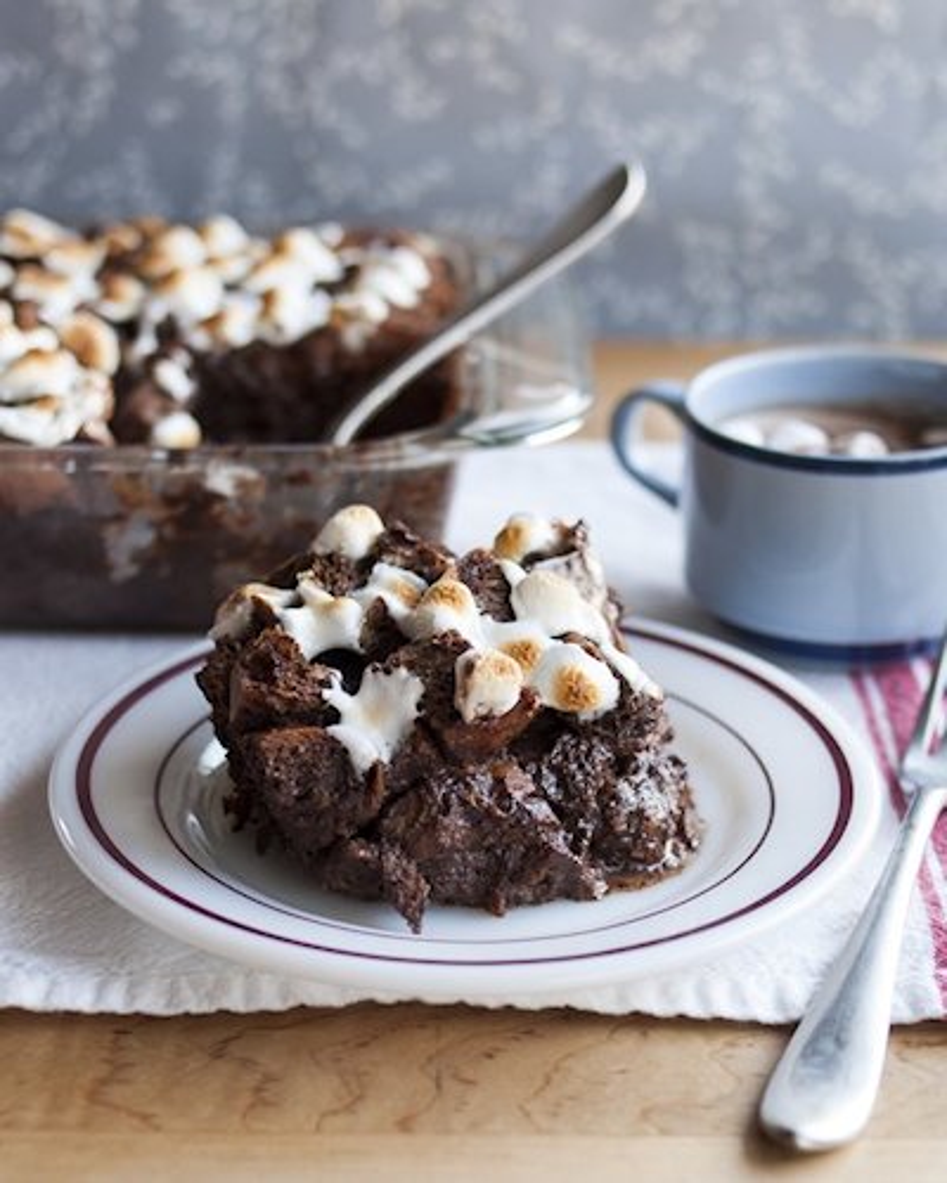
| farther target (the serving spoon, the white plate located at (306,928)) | serving spoon |
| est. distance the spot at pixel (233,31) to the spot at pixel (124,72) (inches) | 1.8 |
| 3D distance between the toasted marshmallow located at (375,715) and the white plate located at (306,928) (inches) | 2.1 |
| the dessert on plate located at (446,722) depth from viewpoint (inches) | 27.2 |
